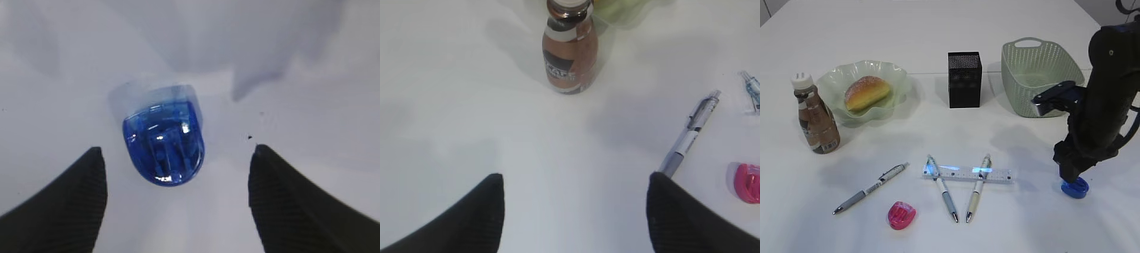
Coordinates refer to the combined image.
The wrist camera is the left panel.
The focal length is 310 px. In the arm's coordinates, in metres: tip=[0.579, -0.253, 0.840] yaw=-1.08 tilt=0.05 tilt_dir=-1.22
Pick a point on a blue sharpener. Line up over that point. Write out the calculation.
Blue sharpener: at (164, 145)
Spot straight below the gripper: (172, 116)
Error right in the picture ≈ -0.004 m
Error up in the picture ≈ -0.014 m
Picture right, in the arm's axes = (cos(yaw), sin(yaw)) = (cos(-1.08), sin(-1.08)) = (0.471, -0.882)
Picture up, in the arm's axes = (-sin(yaw), cos(yaw)) = (0.882, 0.471)
Move = error right · picture right + error up · picture up = -0.004 · (0.471, -0.882) + (-0.014) · (0.882, 0.471) = (-0.014, -0.003) m
New position = tip + move = (0.579, -0.253) + (-0.014, -0.003) = (0.565, -0.256) m
Length of the move = √((-0.014)² + (-0.003)²) = 0.014 m
Already lined up (within 0.02 m)? 0.014 < 0.02, so yes
